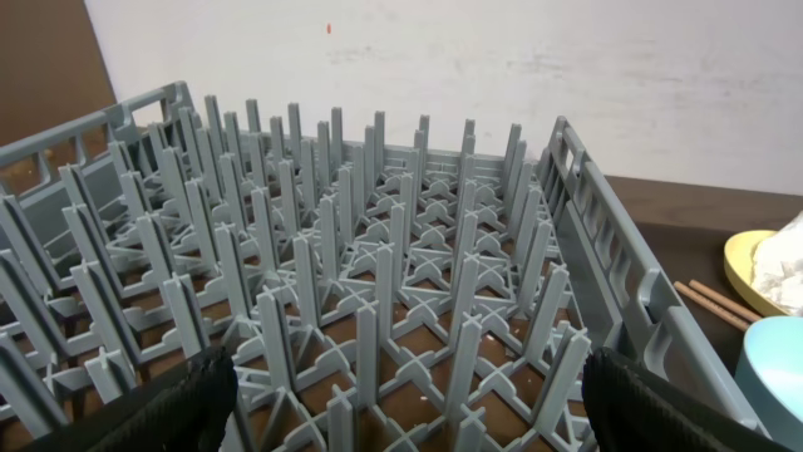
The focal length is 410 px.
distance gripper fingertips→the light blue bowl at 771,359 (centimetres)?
32.1 cm
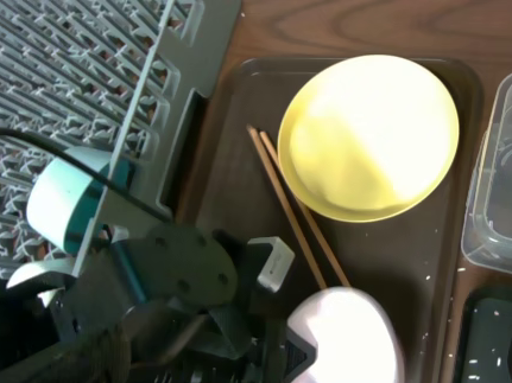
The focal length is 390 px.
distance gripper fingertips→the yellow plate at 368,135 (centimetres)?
34.2 cm
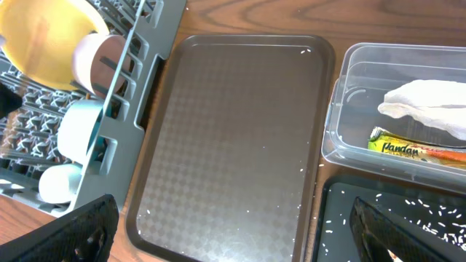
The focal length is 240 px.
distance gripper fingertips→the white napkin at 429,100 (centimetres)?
33.1 cm
